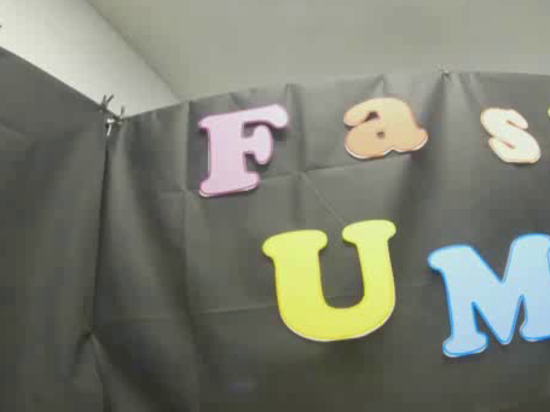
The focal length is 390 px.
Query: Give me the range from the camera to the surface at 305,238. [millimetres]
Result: approx. 998 millimeters
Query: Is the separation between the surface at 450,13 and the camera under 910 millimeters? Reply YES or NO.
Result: NO
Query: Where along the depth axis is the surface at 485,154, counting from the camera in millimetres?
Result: approx. 1030 millimeters
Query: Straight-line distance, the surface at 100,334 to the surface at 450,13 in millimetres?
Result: approx. 2895 millimeters
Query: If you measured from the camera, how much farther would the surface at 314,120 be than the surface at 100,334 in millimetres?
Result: approx. 247 millimeters
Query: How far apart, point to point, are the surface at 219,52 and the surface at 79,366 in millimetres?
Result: approx. 2832 millimeters
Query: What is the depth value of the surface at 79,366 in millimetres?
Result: approx. 874 millimeters
